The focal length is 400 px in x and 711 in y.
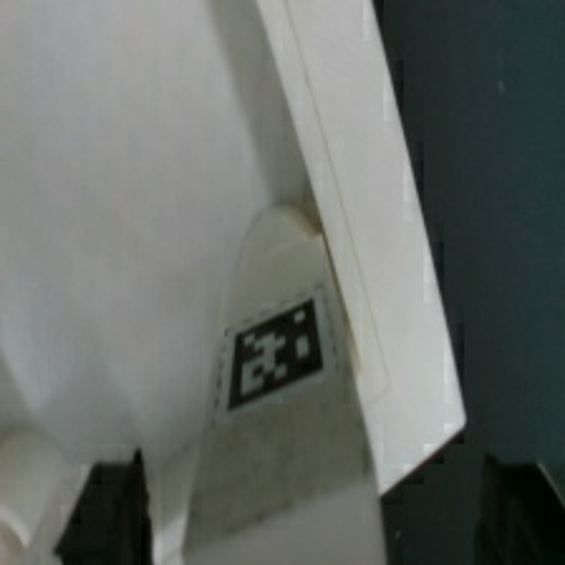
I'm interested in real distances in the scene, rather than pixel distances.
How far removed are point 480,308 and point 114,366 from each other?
0.145 m

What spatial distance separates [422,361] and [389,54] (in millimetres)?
61

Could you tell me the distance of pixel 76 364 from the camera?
0.156 metres

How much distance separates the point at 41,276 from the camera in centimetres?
14.8

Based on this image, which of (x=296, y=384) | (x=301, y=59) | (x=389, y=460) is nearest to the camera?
(x=296, y=384)

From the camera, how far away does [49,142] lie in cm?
13.9

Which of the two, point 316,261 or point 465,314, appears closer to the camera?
point 316,261

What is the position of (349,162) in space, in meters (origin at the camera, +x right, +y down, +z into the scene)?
(0.019, -0.019, 0.118)

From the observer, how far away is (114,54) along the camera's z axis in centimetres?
13.4

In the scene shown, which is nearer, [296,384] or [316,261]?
[296,384]

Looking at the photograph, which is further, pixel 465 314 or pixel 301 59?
pixel 465 314

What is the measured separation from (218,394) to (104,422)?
96 millimetres

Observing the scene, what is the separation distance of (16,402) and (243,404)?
124 millimetres

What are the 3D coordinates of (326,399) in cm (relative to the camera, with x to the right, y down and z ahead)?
(0.8, 1.3, 7.5)

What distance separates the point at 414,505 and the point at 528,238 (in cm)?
7.8

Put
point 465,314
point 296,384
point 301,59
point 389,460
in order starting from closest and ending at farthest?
1. point 296,384
2. point 301,59
3. point 389,460
4. point 465,314

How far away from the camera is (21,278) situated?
148 millimetres

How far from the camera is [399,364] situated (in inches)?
5.19

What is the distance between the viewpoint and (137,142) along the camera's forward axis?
14.0 centimetres

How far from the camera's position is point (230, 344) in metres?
0.099

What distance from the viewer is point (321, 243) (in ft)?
0.394

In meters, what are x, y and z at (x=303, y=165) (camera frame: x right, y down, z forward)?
(0.006, -0.023, 0.144)

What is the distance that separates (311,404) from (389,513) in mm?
119
